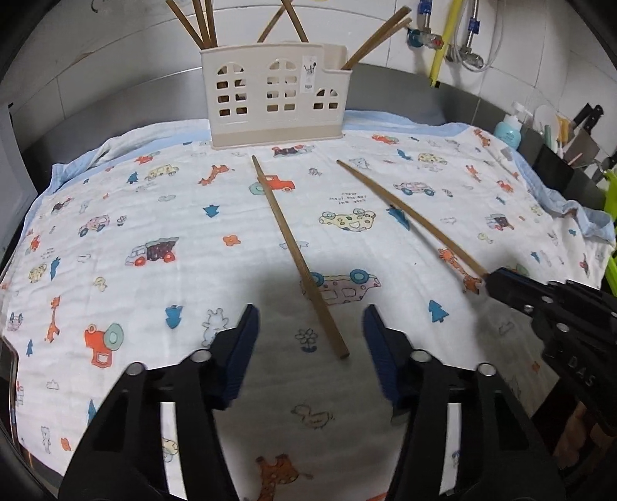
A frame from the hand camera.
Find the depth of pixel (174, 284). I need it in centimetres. 15 centimetres
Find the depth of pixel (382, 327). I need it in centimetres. 10 centimetres
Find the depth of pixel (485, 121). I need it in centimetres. 43 centimetres
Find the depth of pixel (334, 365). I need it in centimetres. 13 centimetres
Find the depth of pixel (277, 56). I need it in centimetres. 21 centimetres
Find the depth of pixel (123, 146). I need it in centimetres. 28 centimetres
